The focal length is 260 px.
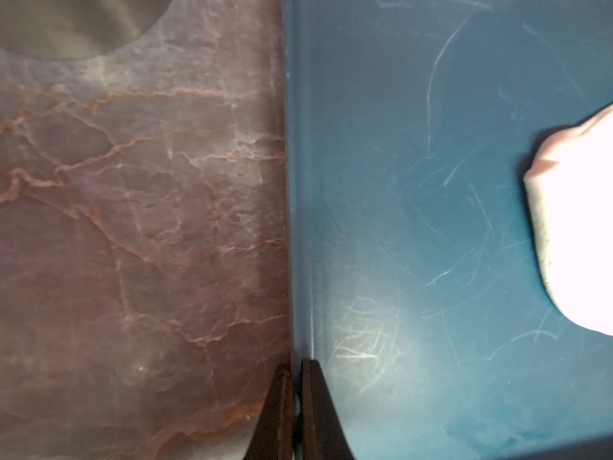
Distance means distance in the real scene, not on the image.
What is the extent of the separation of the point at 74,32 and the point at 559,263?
0.623 ft

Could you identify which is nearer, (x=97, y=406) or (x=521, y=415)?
(x=97, y=406)

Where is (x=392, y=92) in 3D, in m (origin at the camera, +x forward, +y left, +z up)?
(0.096, -0.032, 0.047)

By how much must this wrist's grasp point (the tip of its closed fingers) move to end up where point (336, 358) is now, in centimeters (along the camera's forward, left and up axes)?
(0.2, -1.4, 0.4)

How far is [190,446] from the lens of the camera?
93 millimetres

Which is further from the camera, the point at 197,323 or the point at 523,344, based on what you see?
the point at 523,344

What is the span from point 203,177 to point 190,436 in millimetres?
88

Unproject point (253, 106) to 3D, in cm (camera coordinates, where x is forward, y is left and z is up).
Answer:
(9.2, 1.9, 4.1)

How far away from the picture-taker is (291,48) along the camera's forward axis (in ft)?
0.300

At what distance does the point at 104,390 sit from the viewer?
8.6cm

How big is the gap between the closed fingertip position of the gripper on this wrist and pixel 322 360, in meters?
0.010

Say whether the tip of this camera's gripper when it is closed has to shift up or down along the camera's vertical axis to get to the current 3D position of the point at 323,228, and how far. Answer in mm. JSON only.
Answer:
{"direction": "up", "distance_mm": 50}

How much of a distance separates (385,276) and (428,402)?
5.2 centimetres

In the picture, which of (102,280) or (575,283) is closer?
(102,280)

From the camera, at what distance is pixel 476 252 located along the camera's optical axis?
0.347ft

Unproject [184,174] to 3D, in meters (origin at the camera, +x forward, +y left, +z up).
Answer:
(0.088, 0.042, 0.018)

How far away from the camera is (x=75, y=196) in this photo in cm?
8.1

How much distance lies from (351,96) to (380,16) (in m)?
0.029

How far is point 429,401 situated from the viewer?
106 mm

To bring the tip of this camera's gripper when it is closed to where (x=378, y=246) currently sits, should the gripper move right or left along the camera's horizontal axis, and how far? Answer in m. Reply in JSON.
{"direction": "right", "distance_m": 0.030}

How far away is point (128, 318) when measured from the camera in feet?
0.283

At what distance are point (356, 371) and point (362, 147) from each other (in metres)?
0.079

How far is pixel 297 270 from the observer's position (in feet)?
0.312

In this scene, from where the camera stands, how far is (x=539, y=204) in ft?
0.341

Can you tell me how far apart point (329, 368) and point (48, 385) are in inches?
3.73
